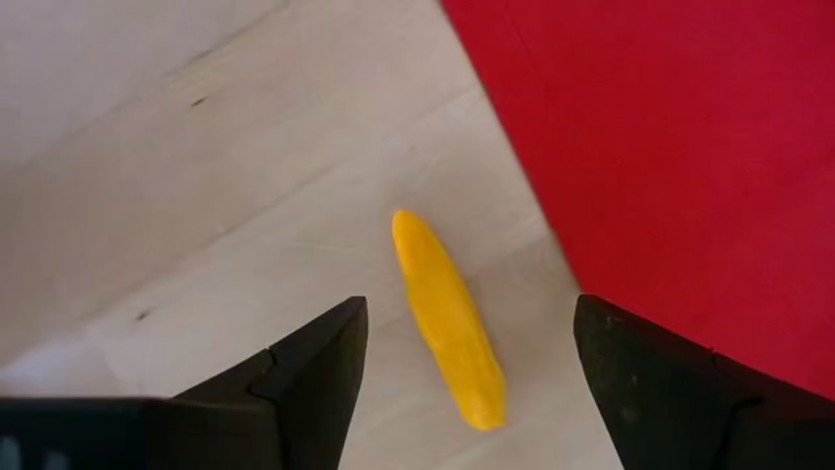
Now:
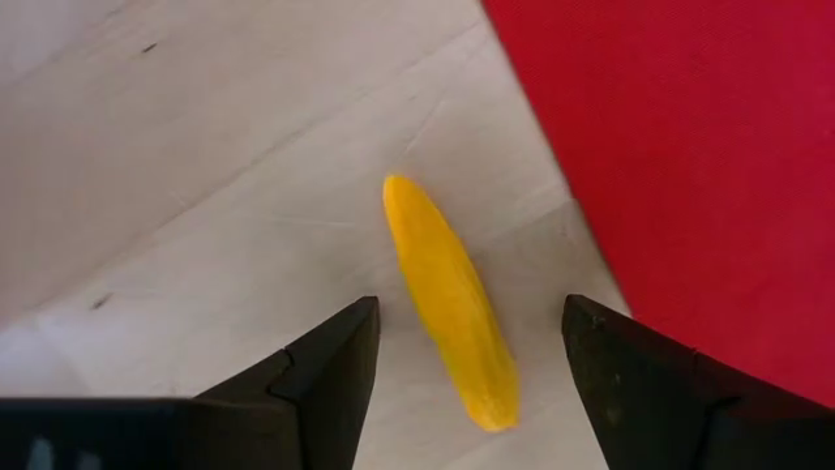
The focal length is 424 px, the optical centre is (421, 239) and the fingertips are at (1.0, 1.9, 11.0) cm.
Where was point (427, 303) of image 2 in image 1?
[426, 319]
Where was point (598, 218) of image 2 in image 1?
[571, 250]
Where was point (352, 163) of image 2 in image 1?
[365, 200]
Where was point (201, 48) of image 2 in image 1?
[242, 103]
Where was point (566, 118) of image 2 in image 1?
[545, 165]
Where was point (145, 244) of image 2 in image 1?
[183, 266]
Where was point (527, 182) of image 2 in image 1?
[513, 218]
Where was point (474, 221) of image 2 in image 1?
[468, 249]
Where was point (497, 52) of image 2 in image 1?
[488, 111]
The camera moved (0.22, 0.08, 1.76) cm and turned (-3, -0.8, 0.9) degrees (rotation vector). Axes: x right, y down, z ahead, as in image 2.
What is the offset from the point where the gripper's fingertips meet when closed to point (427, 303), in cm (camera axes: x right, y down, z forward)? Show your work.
Same point in image 1: (426, 319)
Lens distortion: small
Corrected for the turn = (426, 319) rotated by (3, 0.8, -0.9) degrees = (433, 296)
Parallax in y = 296 - 303 = -7 px, too small to triangulate
Depth: about 9.9 cm
Right of the camera = (x - centre x) * depth / focal length = (427 - 421) * 9.9 / 424 = 0.1 cm
Down from the camera = (y - centre y) * depth / focal length = (303 - 239) * 9.9 / 424 = 1.5 cm
From the fingertips = (right, down, depth) - fingertips = (0.1, 1.5, 9.9) - (1.0, 1.9, 11.0) = (-0.9, -0.4, -1.1) cm
Between the fingers? yes
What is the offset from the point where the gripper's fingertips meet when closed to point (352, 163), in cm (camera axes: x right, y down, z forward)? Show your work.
Same point in image 1: (365, 200)
Lens distortion: small
Corrected for the turn = (365, 200) rotated by (3, 0.8, -0.9) degrees = (370, 178)
Parallax in x = 370 - 352 = 18 px
Pixels from centre = 370 - 421 = -51 px
Depth = (focal length * move right - pixels from centre * move ahead) / parallax = (424 * 0.22 - (-51) * 1.76) / 18 = (93.28 - (-89.76)) / 18 = 183.04 / 18 = 10.2 cm
Right of the camera = (x - centre x) * depth / focal length = (352 - 421) * 10.2 / 424 = -1.7 cm
Down from the camera = (y - centre y) * depth / focal length = (163 - 239) * 10.2 / 424 = -1.8 cm
From the fingertips = (right, down, depth) - fingertips = (-1.7, -1.8, 10.2) - (1.0, 1.9, 11.0) = (-2.7, -3.7, -0.8) cm
Between the fingers? no
